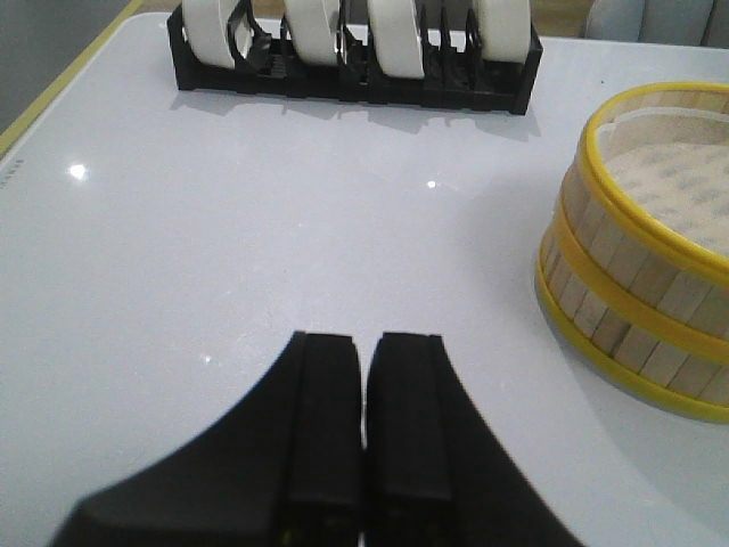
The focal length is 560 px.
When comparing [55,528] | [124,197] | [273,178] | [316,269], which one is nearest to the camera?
[55,528]

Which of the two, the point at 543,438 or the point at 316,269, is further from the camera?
the point at 316,269

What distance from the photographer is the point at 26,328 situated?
0.398m

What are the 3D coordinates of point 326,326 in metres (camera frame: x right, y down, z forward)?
(-0.029, 0.058, 0.414)

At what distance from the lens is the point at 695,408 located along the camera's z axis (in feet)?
1.201

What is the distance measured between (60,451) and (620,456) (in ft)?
1.118

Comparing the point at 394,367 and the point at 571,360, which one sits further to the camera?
the point at 571,360

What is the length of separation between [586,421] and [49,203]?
0.467m

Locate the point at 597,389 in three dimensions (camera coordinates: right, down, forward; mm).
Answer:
(160, 97, 387)

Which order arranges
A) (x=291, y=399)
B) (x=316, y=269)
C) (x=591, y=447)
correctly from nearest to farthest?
1. (x=291, y=399)
2. (x=591, y=447)
3. (x=316, y=269)

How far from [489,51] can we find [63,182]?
0.458 m

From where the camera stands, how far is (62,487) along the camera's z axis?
319mm

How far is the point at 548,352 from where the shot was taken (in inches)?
16.04

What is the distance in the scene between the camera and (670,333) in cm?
33.8

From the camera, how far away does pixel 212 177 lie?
0.537 meters

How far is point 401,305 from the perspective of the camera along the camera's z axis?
43.2cm

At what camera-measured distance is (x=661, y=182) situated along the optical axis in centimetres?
35.8

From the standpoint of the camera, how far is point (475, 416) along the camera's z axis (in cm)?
9.0

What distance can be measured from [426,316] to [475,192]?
170 millimetres

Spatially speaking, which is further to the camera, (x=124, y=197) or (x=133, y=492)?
(x=124, y=197)

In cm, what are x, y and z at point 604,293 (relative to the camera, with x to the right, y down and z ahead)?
(15.5, 2.9, 36.5)

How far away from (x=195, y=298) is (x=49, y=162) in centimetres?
23.7

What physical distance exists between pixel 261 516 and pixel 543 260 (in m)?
0.409
